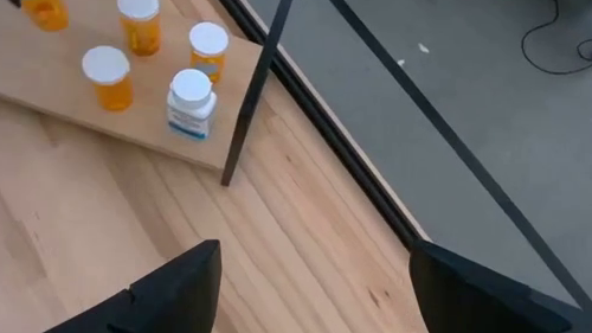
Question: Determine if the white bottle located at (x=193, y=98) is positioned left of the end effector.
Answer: Yes

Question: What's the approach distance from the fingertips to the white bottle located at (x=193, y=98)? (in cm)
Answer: 30.3 centimeters

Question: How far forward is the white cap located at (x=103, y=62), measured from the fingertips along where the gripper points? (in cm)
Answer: 32.6 centimeters

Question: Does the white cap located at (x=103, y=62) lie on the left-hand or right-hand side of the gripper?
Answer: Left

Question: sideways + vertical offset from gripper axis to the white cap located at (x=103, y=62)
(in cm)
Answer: Left 19.9 centimeters, up 3.7 centimeters

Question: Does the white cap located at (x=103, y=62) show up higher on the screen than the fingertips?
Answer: Yes

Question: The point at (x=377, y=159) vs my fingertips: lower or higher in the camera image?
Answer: Higher

